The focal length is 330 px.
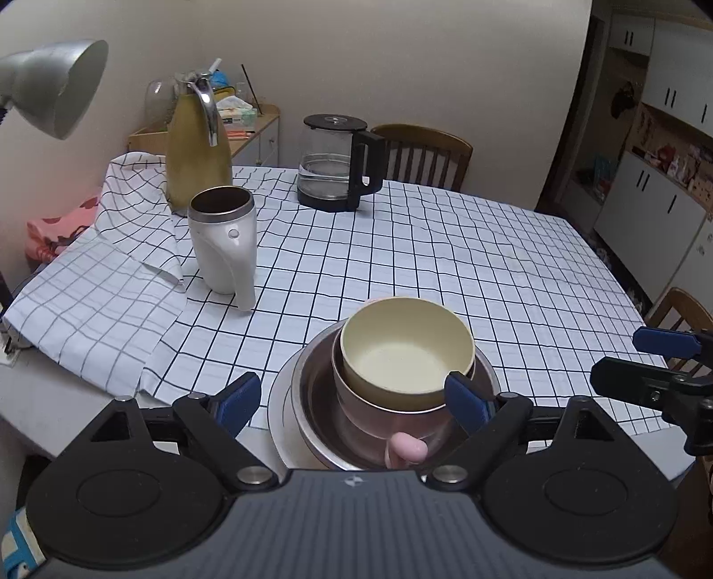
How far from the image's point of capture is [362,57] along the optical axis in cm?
108.1

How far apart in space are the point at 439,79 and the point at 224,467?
1.461 metres

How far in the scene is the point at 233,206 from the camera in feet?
1.417

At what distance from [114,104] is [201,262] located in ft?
2.319

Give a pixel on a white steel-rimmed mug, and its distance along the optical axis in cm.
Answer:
[225,241], 36.9 cm

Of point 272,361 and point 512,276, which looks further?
point 512,276

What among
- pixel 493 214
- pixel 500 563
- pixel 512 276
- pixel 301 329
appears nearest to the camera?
pixel 500 563

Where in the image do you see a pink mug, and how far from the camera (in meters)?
(379,419), 0.244 meters

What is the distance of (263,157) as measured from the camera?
1148mm

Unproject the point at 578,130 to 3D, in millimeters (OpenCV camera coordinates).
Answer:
(2158, -1591, 2354)

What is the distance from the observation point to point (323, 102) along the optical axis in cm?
121.4

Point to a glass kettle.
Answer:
[339,165]

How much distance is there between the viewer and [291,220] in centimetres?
62.0

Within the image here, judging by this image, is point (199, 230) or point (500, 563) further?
point (199, 230)

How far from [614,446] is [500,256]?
0.625 m

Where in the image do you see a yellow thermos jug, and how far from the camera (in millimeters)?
(196,152), 520 millimeters

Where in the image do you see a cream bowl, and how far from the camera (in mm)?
(408,352), 303 mm

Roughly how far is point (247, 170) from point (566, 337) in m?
0.807

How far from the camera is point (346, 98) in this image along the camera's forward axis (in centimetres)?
120.1

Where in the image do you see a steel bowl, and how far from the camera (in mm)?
(308, 405), 274 mm

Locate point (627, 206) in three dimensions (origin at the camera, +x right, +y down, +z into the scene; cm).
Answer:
(214.2, -70.4, 187.8)

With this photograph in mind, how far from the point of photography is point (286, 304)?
1.494ft

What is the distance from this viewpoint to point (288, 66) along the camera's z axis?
3.624 ft
